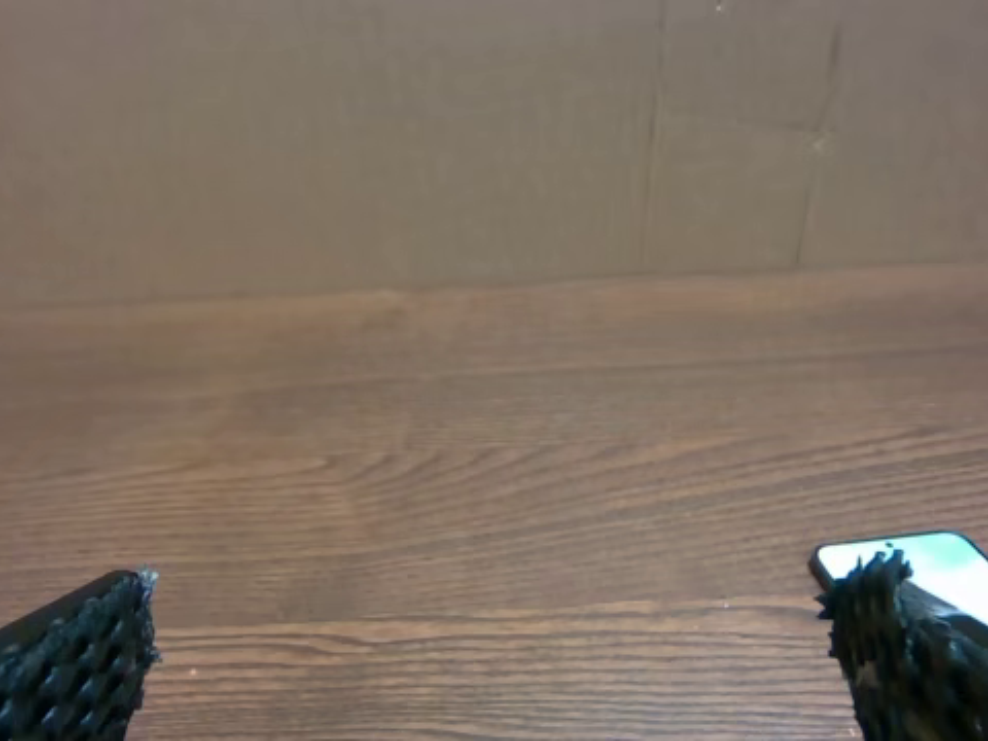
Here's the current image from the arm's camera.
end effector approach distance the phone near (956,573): 6.1 inches
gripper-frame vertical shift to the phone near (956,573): 5.4 inches down
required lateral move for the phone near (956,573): right
